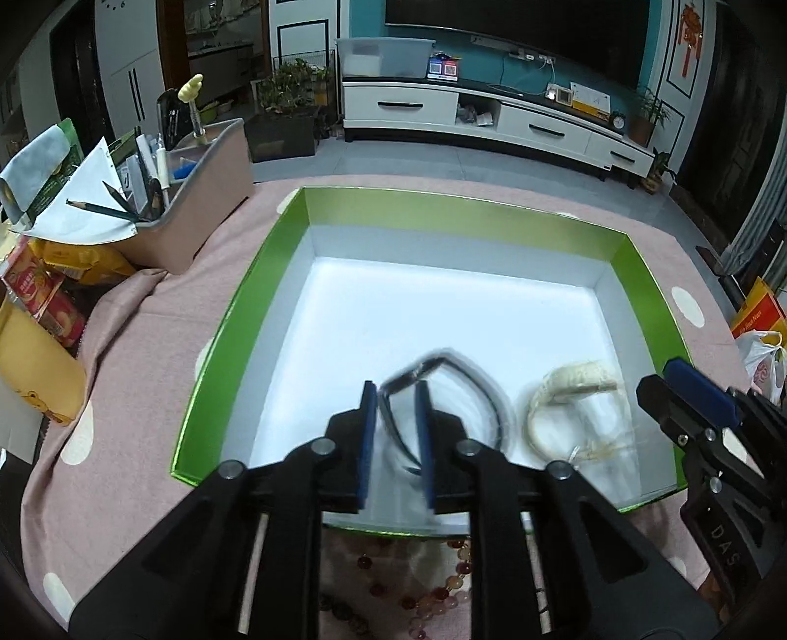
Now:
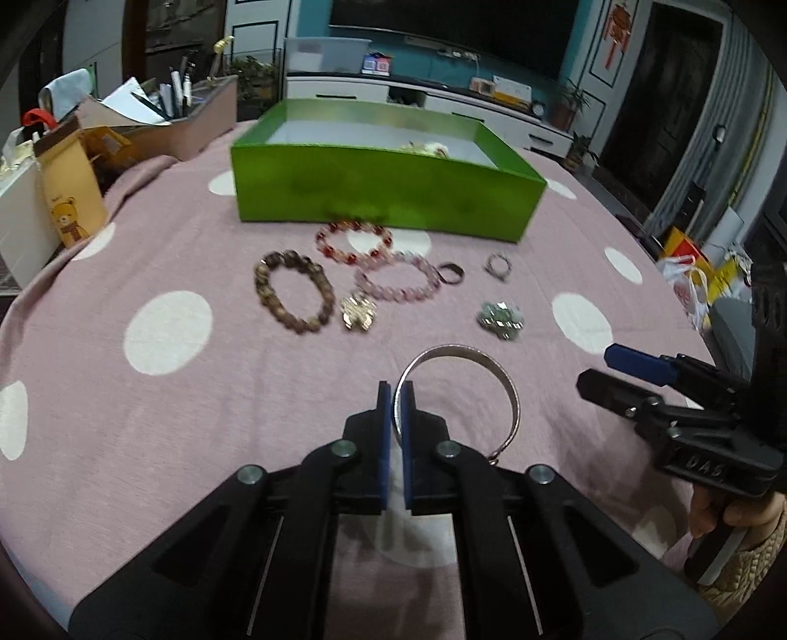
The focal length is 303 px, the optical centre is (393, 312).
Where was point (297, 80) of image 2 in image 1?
[355, 86]
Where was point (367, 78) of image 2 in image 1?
[434, 84]
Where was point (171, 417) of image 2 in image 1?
out of view
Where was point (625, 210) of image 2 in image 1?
[704, 239]
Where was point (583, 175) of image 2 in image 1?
[662, 195]
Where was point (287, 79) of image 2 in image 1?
[343, 84]
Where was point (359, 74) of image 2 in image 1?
[424, 79]
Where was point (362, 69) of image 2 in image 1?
[427, 73]
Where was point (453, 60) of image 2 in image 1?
[526, 64]
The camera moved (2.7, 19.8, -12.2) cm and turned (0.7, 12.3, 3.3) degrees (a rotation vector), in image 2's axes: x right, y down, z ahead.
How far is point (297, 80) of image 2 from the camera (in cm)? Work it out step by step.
Same point in image 1: (355, 86)
Lens distortion: too large to triangulate
Depth ~ 128.6 cm
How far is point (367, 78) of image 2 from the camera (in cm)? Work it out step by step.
Same point in image 1: (434, 84)
Lens distortion: too large to triangulate
Depth ~ 136.2 cm
